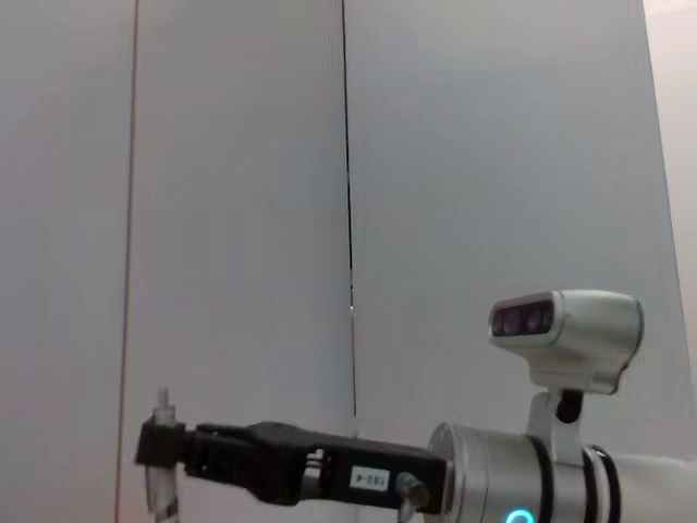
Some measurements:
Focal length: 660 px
1. Point (43, 239) or point (491, 376), farther from camera?
(A) point (43, 239)
(B) point (491, 376)
B
2. Which is the far one, point (88, 75) or point (279, 165)?
(A) point (279, 165)
(B) point (88, 75)
A
3. Calculate the distance from point (114, 267) to point (141, 48).
(A) 206 mm
(B) 108 mm
A
4. I need the actual distance from point (149, 58) to point (491, 376), not the on-screen one.
(A) 1299 mm
(B) 822 mm
(C) 520 mm
(D) 2055 mm
C
5. From this vantage point, how far off is point (114, 267)?
(A) 546 mm
(B) 287 mm
A
6. Does point (141, 48) sit beyond the 900 mm mark from the camera?
(A) No
(B) Yes
A
7. depth from camera for point (149, 58)
(A) 2942 mm
(B) 612 mm
(C) 6453 mm
(D) 1342 mm
B
